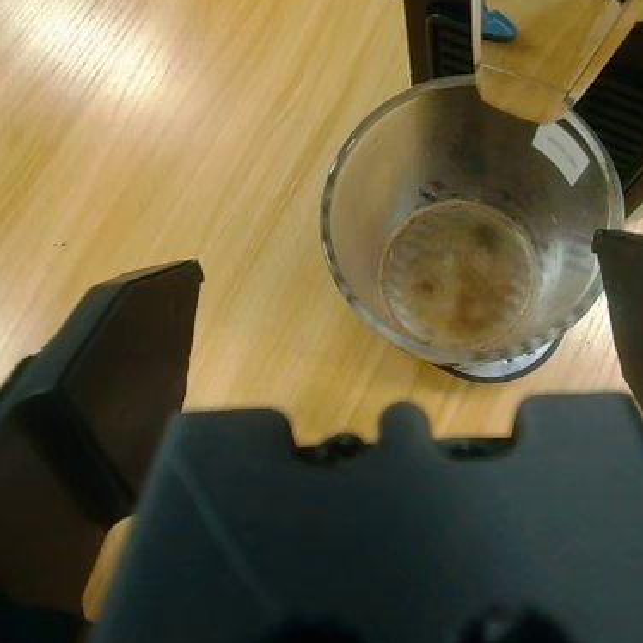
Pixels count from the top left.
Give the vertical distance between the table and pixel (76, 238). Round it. roughly 0 inches
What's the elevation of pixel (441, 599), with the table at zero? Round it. roughly 7 inches
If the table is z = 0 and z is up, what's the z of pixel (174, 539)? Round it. roughly 7 inches
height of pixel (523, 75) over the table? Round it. roughly 6 inches
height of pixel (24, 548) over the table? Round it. roughly 6 inches
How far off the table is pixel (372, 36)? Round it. roughly 0 inches
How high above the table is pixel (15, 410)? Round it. roughly 6 inches
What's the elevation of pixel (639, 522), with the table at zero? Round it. roughly 7 inches
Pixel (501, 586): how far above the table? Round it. roughly 7 inches
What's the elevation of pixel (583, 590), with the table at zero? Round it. roughly 7 inches
